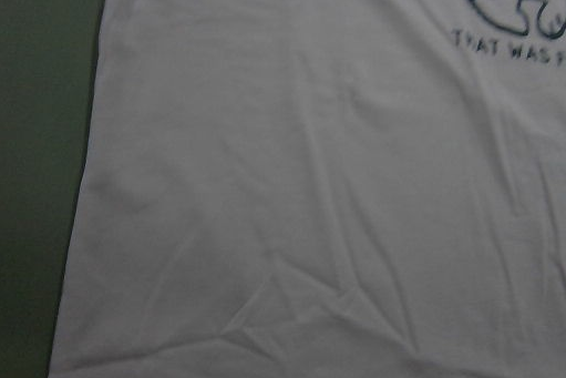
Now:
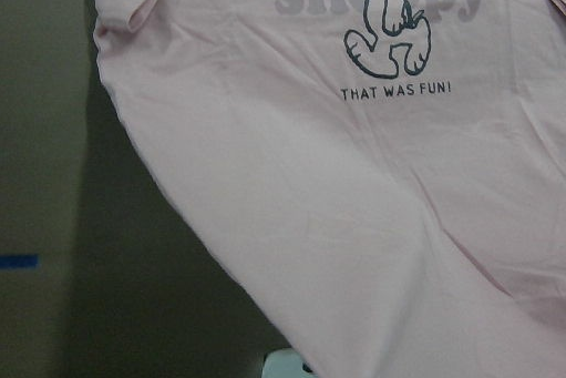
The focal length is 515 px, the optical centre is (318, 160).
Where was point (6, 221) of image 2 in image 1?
out of view
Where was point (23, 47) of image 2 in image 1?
out of view
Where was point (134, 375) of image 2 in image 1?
out of view
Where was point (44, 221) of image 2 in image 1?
out of view
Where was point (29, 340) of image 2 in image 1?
out of view
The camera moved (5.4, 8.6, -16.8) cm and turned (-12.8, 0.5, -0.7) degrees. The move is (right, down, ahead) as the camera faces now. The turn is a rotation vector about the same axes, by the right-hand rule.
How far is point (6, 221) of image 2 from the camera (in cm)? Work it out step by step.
Same point in image 1: out of view, so can't triangulate
Depth: about 38.2 cm
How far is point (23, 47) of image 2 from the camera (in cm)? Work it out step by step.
Same point in image 1: out of view, so can't triangulate
Depth: about 38.5 cm
